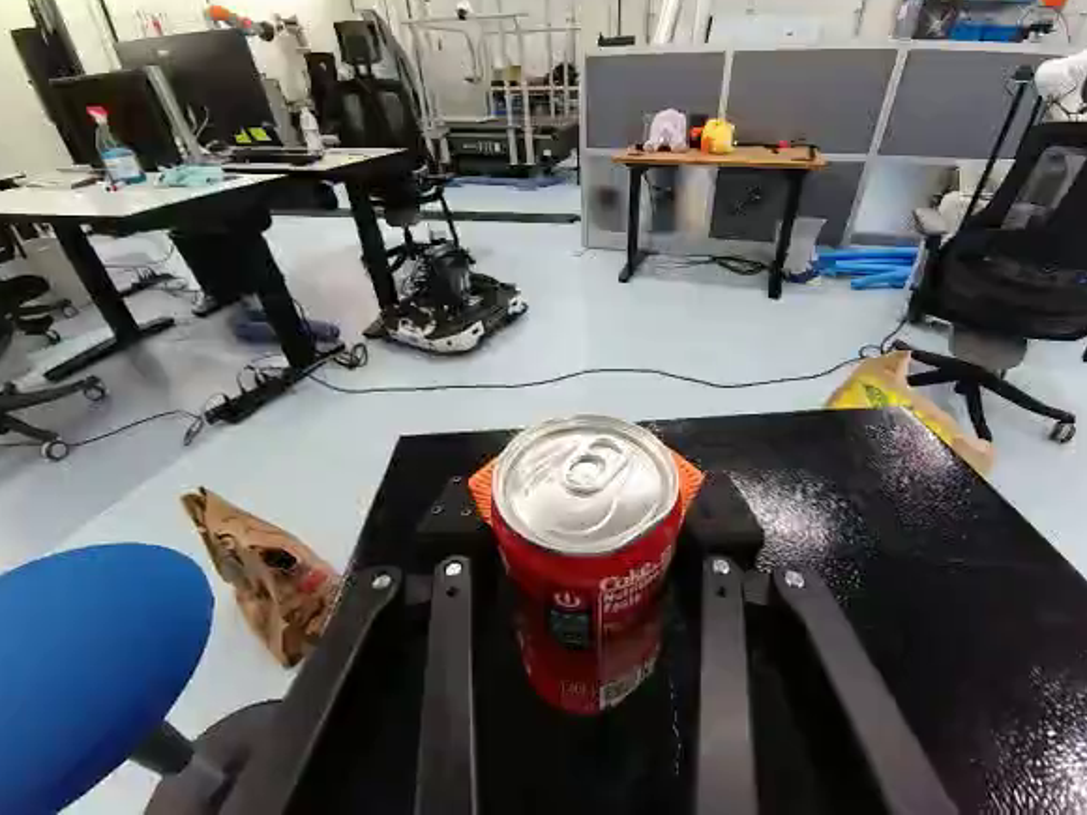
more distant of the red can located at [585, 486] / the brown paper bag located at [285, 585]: the brown paper bag
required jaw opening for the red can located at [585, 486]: 0.053 m
